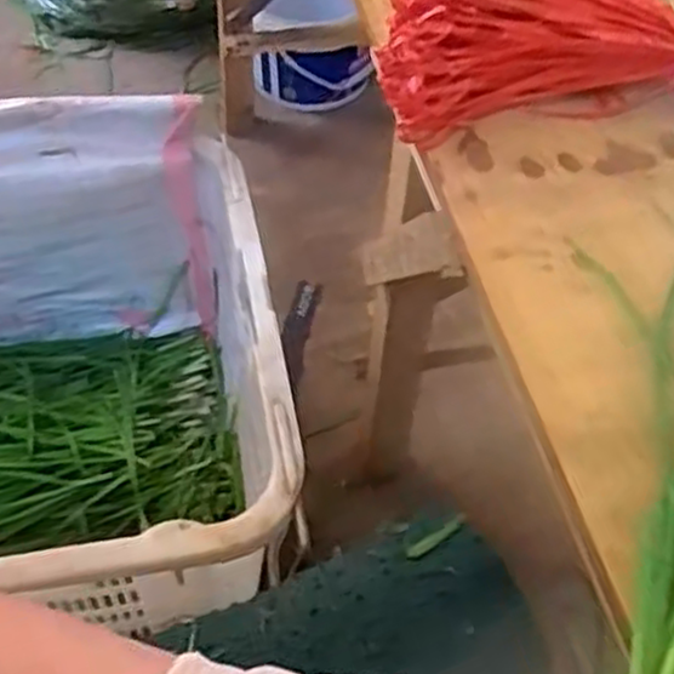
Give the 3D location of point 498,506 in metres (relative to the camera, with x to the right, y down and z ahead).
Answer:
(0.209, 0.217, 1.149)

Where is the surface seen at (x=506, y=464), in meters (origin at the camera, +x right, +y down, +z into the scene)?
(0.218, 0.164, 1.146)

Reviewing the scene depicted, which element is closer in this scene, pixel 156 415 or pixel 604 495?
pixel 604 495

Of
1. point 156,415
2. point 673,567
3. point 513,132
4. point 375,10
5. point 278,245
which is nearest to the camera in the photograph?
point 673,567

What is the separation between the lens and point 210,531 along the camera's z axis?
2.141ft

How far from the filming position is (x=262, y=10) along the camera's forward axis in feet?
4.215

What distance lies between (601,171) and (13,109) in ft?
1.901

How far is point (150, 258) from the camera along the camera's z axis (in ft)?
3.251

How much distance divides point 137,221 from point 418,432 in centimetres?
46.3

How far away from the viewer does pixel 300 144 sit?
4.991 ft

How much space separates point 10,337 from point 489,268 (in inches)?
29.49

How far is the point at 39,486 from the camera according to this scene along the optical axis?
0.862 m

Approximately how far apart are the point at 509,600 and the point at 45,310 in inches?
28.10

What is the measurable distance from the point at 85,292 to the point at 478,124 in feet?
2.025

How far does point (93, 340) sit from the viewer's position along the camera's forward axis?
109.3 cm

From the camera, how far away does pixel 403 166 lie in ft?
2.399

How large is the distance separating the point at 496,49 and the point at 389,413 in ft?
1.809

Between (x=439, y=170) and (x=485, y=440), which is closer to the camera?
(x=439, y=170)

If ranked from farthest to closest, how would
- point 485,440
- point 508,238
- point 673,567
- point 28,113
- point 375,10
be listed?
point 485,440
point 28,113
point 375,10
point 508,238
point 673,567

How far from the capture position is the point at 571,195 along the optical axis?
1.734 ft

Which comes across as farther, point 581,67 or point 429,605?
point 581,67

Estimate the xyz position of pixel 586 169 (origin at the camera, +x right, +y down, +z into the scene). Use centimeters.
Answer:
(15.6, -10.6, 54.4)

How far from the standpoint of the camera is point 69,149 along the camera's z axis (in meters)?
0.869
